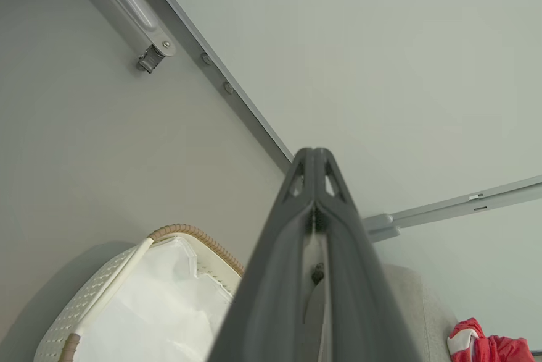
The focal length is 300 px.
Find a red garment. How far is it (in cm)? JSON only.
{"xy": [494, 353], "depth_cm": 58.2}
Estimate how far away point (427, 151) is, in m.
0.817
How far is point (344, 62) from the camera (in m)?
0.712
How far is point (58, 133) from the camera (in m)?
0.475
